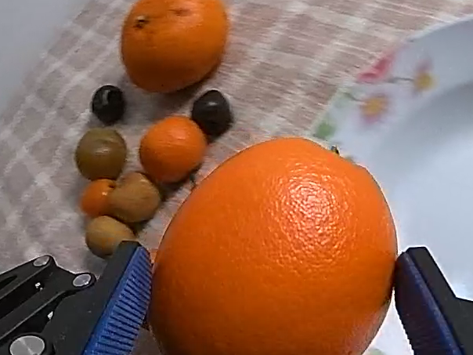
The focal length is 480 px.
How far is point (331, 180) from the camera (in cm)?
11.3
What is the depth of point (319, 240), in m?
0.104
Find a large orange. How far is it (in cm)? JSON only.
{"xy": [271, 277], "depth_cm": 10.1}
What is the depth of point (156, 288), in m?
0.116
